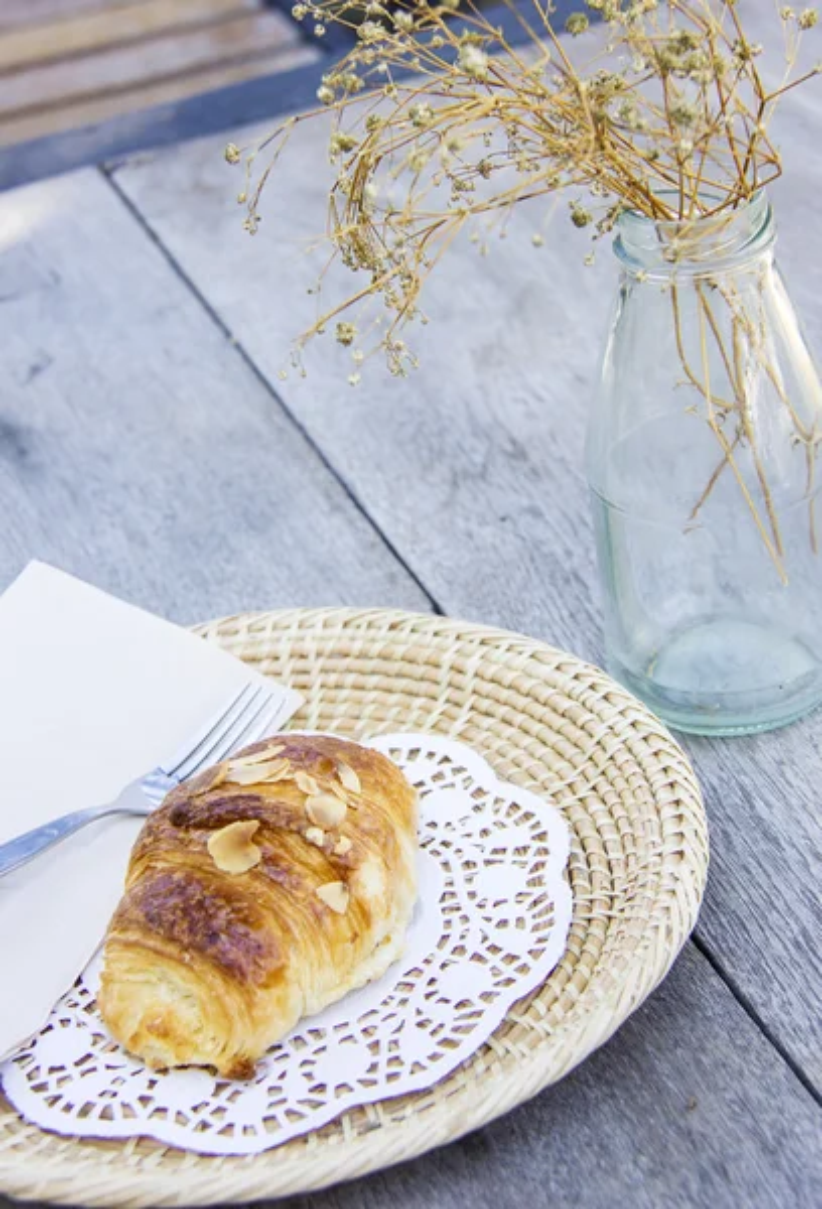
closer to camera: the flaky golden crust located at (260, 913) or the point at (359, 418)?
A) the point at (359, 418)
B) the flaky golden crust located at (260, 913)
B) the flaky golden crust located at (260, 913)
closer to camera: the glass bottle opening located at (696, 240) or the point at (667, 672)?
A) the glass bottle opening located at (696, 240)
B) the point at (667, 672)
A) the glass bottle opening located at (696, 240)
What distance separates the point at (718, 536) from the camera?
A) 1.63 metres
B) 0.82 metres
B) 0.82 metres
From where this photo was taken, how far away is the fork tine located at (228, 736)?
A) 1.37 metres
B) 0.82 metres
B) 0.82 metres
